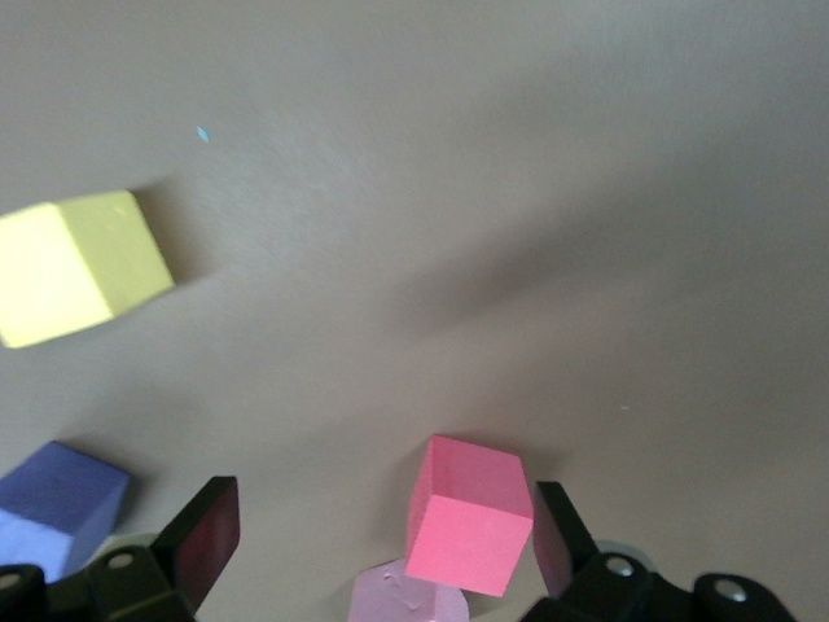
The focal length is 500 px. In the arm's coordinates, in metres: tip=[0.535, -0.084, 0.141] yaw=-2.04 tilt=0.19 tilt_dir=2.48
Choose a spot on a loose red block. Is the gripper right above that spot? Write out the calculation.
Loose red block: at (469, 513)
Spot straight below the gripper: (410, 350)
Offset right in the image ≈ 0.034 m
Offset up in the image ≈ -0.075 m
Image right, in the arm's axes = (cos(yaw), sin(yaw)) = (cos(-2.04), sin(-2.04)) = (-0.452, -0.892)
Image up, in the arm's axes = (-sin(yaw), cos(yaw)) = (0.892, -0.452)
Move = offset right × image right + offset up × image up = 0.034 × (-0.452, -0.892) + (-0.075) × (0.892, -0.452) = (-0.082, 0.004) m
New position = tip + move = (0.535, -0.084) + (-0.082, 0.004) = (0.453, -0.080) m
Distance to move = √((-0.082)² + 0.004²) = 0.082 m
Lined up (within 0.02 m)? 0.082 ≥ 0.02, so no
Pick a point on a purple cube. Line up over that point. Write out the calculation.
Purple cube: at (52, 498)
Spot straight below the gripper: (410, 350)
Offset right in the image ≈ -0.220 m
Offset up in the image ≈ -0.082 m
Image right, in the arm's axes = (cos(yaw), sin(yaw)) = (cos(-2.04), sin(-2.04)) = (-0.452, -0.892)
Image up, in the arm's axes = (-sin(yaw), cos(yaw)) = (0.892, -0.452)
Move = offset right × image right + offset up × image up = -0.220 × (-0.452, -0.892) + (-0.082) × (0.892, -0.452) = (0.026, 0.233) m
New position = tip + move = (0.535, -0.084) + (0.026, 0.233) = (0.561, 0.149) m
Distance to move = √(0.026² + 0.233²) = 0.234 m
Already lined up (within 0.02 m)? 0.234 ≥ 0.02, so no
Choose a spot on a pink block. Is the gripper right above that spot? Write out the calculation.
Pink block: at (407, 599)
Spot straight below the gripper: (410, 350)
Offset right in the image ≈ -0.004 m
Offset up in the image ≈ -0.161 m
Image right, in the arm's axes = (cos(yaw), sin(yaw)) = (cos(-2.04), sin(-2.04)) = (-0.452, -0.892)
Image up, in the arm's axes = (-sin(yaw), cos(yaw)) = (0.892, -0.452)
Move = offset right × image right + offset up × image up = -0.004 × (-0.452, -0.892) + (-0.161) × (0.892, -0.452) = (-0.142, 0.076) m
New position = tip + move = (0.535, -0.084) + (-0.142, 0.076) = (0.393, -0.008) m
Distance to move = √((-0.142)² + 0.076²) = 0.161 m
Lined up (within 0.02 m)? 0.161 ≥ 0.02, so no
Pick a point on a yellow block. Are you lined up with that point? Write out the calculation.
Yellow block: at (78, 267)
Spot straight below the gripper: (410, 350)
Offset right in the image ≈ -0.152 m
Offset up in the image ≈ 0.065 m
Image right, in the arm's axes = (cos(yaw), sin(yaw)) = (cos(-2.04), sin(-2.04)) = (-0.452, -0.892)
Image up, in the arm's axes = (-sin(yaw), cos(yaw)) = (0.892, -0.452)
Move = offset right × image right + offset up × image up = -0.152 × (-0.452, -0.892) + 0.065 × (0.892, -0.452) = (0.127, 0.106) m
New position = tip + move = (0.535, -0.084) + (0.127, 0.106) = (0.662, 0.022) m
Distance to move = √(0.127² + 0.106²) = 0.165 m
Lined up (within 0.02 m)? 0.165 ≥ 0.02, so no
